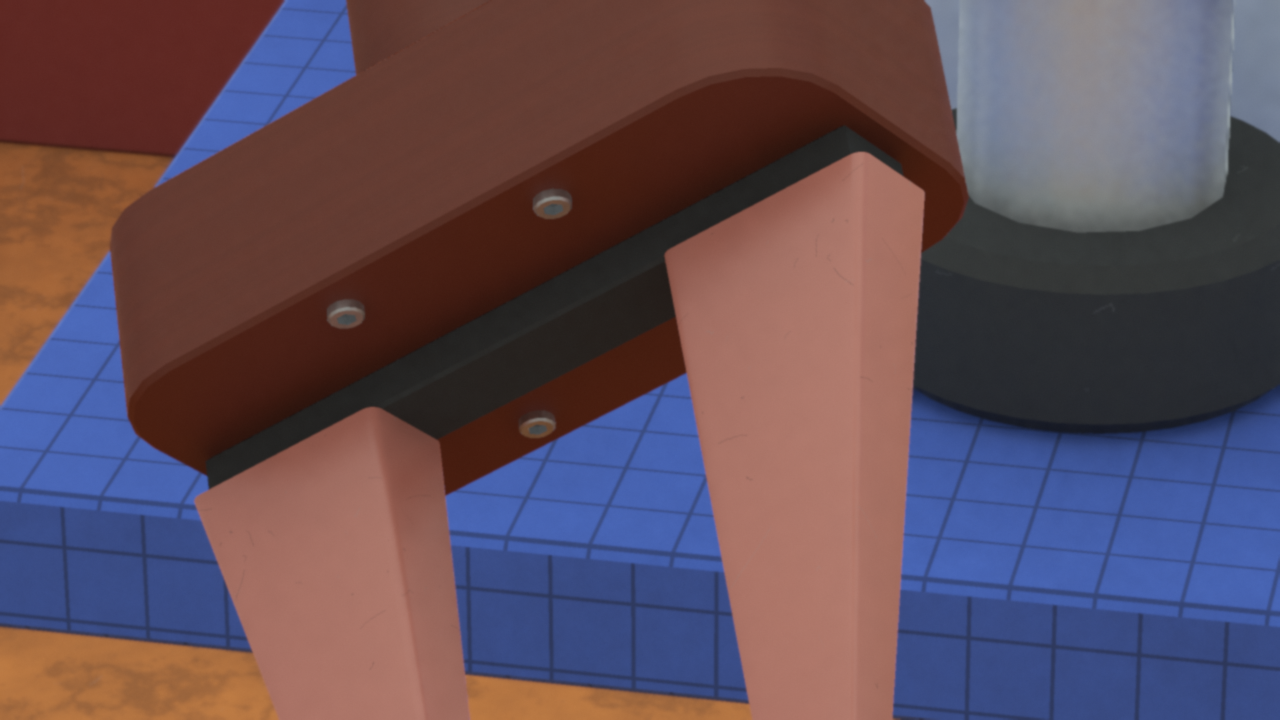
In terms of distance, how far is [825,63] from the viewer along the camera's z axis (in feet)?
2.338

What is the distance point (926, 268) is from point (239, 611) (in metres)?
0.339

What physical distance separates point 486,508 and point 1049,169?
0.124 meters

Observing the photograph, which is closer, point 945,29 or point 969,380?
point 969,380

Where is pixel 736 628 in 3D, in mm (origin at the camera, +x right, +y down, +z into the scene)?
(12, 33, 700)

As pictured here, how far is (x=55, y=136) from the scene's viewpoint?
3.334 meters

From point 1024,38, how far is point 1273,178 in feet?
0.215

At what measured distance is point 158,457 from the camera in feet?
3.496

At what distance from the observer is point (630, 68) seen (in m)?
0.714

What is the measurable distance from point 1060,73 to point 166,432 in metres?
0.336

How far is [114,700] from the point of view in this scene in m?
2.755

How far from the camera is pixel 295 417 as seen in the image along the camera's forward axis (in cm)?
75.8

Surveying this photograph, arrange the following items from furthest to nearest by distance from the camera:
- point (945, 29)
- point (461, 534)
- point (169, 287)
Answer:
point (945, 29) → point (461, 534) → point (169, 287)

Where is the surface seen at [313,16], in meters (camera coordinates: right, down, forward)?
(-0.072, -0.076, 1.255)

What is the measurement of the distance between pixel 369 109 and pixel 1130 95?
1.124ft

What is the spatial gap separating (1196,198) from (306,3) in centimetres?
26.3

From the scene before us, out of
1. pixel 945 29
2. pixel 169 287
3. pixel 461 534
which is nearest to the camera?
pixel 169 287

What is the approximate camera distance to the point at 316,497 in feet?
2.457

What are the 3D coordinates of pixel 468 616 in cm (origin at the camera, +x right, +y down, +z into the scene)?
(-3.1, 4.7, 104.4)

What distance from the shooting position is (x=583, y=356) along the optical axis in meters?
0.745

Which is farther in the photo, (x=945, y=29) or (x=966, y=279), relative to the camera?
(x=945, y=29)

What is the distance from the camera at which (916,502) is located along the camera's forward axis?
3.438 ft

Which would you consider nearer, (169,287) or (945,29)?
(169,287)
